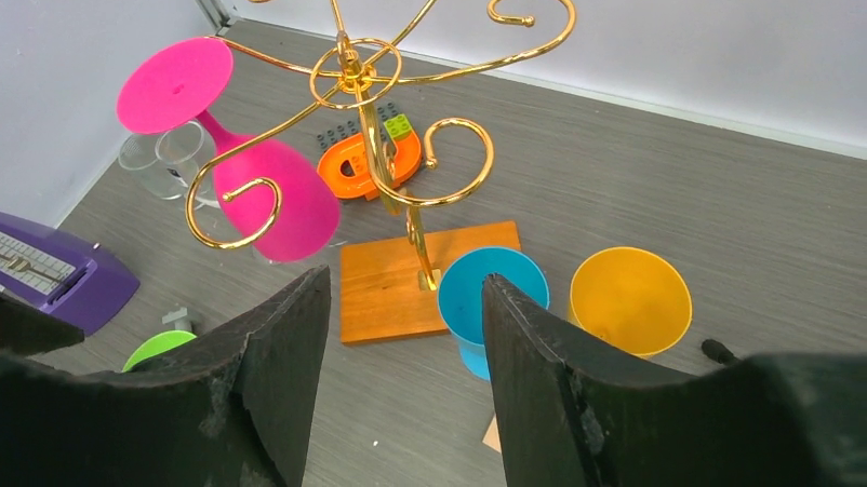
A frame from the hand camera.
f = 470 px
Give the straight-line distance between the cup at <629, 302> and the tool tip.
0.324 metres.

